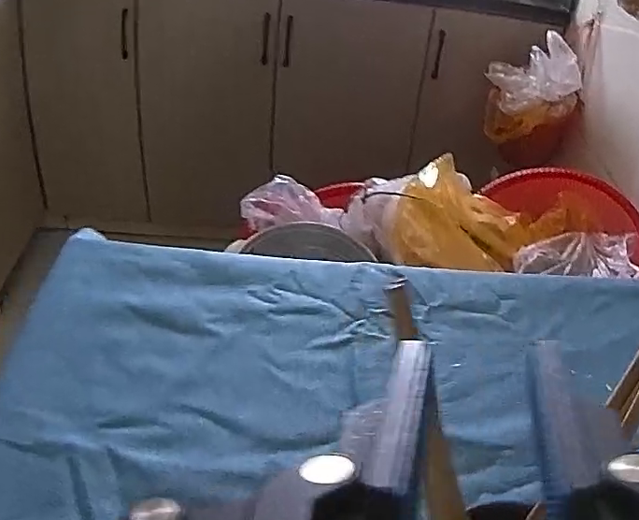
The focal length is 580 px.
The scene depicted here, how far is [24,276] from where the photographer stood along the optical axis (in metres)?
1.527

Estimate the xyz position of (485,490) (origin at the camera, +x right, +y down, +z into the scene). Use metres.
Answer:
(0.104, 0.158, 0.357)

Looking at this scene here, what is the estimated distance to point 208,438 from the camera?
38.3 cm

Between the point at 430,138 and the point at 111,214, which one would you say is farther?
the point at 111,214

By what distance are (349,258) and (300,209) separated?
108 mm

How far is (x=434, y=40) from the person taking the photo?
50.52 inches

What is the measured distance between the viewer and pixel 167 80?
1.387 meters

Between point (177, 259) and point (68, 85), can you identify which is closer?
point (177, 259)

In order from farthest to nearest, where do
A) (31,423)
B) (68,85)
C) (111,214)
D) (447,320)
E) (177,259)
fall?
(111,214), (68,85), (177,259), (447,320), (31,423)

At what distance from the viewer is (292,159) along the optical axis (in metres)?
1.515

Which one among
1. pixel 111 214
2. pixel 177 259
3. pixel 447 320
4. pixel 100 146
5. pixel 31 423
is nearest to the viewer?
pixel 31 423

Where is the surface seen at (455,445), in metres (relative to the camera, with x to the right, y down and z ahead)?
(0.090, 0.133, 0.386)

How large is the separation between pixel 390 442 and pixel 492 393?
363mm

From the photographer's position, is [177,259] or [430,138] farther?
[430,138]

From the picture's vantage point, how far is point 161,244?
1628 millimetres

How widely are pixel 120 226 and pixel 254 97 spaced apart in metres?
0.599

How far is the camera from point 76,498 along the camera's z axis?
33.4 centimetres

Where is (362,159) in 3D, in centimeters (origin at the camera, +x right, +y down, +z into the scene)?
(11.0, -26.4, 150.4)

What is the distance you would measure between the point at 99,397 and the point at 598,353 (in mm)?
413

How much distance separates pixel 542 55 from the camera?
1070mm

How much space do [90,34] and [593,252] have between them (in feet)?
4.160

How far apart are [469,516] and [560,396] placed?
172 millimetres

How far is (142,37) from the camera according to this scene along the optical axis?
131.7cm
